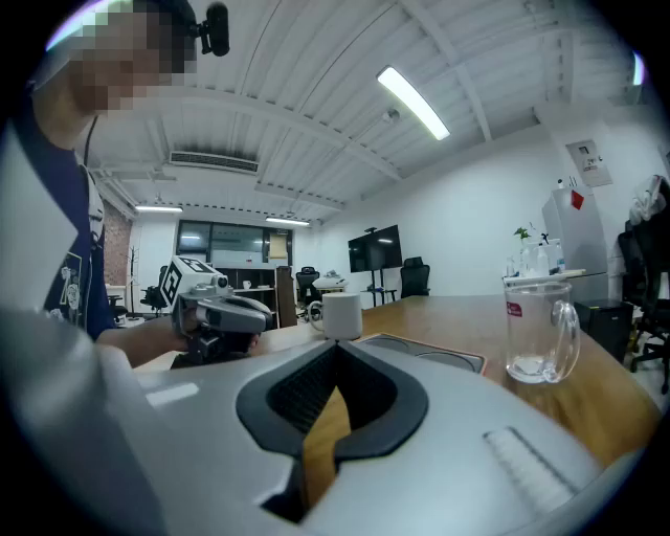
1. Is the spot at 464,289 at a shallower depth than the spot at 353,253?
Yes.
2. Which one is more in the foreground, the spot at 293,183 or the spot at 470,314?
spot at 470,314
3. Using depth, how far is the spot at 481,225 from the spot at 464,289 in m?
0.98
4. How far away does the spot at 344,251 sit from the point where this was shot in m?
4.25
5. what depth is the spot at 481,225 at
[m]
1.80
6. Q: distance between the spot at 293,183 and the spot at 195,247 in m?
3.50
